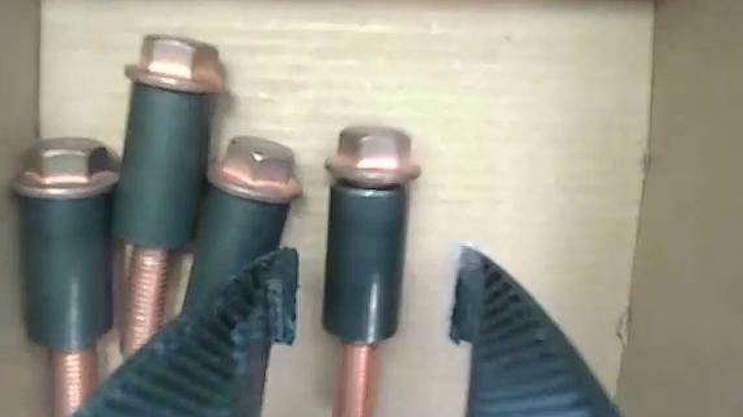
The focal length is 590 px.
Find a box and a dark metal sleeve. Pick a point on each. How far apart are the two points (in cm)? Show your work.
Box: at (526, 5), depth ≈ 13.6 cm
Dark metal sleeve: at (366, 218), depth ≈ 12.4 cm
Difference across the image ≈ 6.0 cm
Depth difference = 13.6 - 12.4 = 1.2 cm
Total distance = √(difference across the image² + depth difference²) = √(6.0² + 1.2²) = 6.1 cm
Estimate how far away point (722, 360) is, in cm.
11.5
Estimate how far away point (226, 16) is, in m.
0.134
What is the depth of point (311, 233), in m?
0.144
